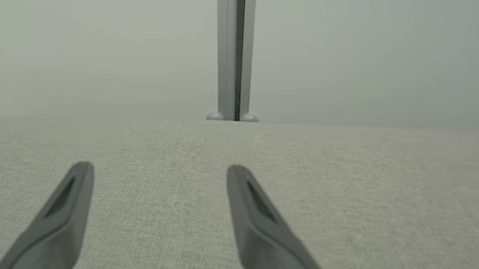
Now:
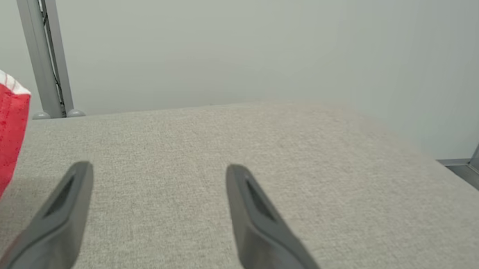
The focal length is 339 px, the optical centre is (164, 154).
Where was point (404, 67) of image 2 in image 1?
out of view
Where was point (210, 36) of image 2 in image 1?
[422, 50]
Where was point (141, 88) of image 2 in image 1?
[324, 99]
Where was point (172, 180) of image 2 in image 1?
[430, 213]
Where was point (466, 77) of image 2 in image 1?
out of view
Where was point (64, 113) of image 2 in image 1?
[236, 115]
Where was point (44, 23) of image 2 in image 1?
[238, 26]
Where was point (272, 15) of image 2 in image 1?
out of view
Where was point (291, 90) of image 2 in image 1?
out of view
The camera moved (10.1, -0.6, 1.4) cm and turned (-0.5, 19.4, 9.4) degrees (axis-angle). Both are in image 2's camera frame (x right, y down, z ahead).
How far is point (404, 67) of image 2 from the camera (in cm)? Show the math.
Match in image 1: out of view, so can't triangulate
Depth by eye ≈ 70.9 cm
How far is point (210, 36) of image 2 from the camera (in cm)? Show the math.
Match in image 1: (422, 50)
Lens distortion: too large to triangulate
Depth by eye ≈ 64.4 cm
